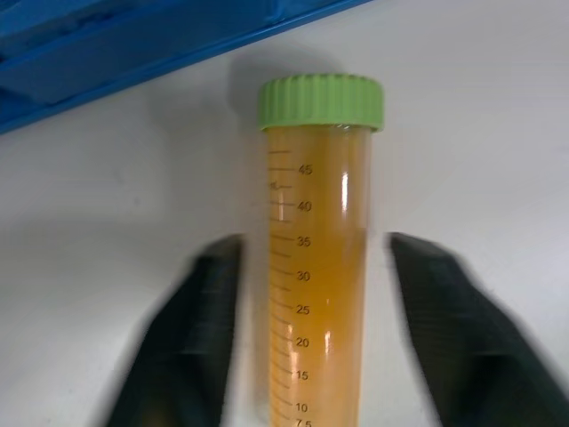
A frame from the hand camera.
Estimate the true distance between the green cap at column 322, row 101 and point column 108, row 84. [m] Number only.
0.069
Is the green cap at column 322, row 101 less than 0.07 metres from the camera? (Y/N)
N
Depth reading at point column 108, row 84? [m] Number only.
0.110
what's the real distance point column 176, row 116 to point column 117, row 170
[m] Number only.
0.027
What's the z-distance of point column 478, row 13 from the camera? [m] Number only.
0.113
Work out how far point column 98, row 110 is from point column 230, row 54. [m] Number only.
0.048
How much distance lies between point column 478, row 13 and point column 276, row 260, point to point? [m] Number only.
0.102
